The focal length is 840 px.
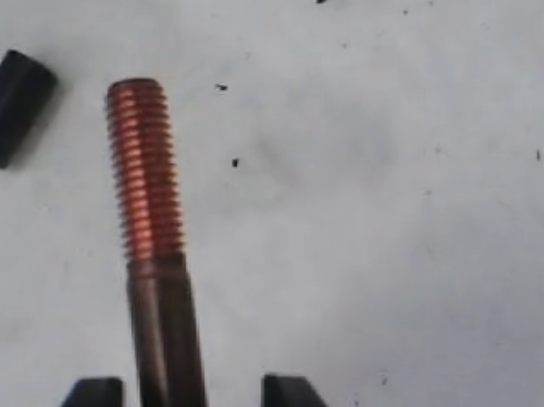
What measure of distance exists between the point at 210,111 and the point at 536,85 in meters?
0.101

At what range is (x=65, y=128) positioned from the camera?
0.827ft

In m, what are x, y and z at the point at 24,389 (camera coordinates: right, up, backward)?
(-0.073, -0.055, -0.244)

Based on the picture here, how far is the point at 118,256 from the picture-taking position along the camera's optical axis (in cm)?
25.1

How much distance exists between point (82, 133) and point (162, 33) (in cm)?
4.0

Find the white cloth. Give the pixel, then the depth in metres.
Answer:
[488, 176], 0.267 metres

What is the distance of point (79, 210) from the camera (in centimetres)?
25.1

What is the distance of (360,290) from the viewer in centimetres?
25.9

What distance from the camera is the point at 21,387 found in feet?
0.801

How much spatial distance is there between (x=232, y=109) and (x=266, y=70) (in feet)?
0.053

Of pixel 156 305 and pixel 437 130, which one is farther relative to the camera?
pixel 437 130

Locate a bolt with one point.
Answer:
[150, 210]

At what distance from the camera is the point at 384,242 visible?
0.261 meters

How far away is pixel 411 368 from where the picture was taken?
0.851 feet

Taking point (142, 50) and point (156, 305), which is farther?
point (142, 50)

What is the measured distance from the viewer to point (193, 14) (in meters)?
0.260

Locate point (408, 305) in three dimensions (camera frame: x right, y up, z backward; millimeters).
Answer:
(41, -31, -261)

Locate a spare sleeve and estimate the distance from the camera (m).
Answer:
(5, 106), 0.237 m
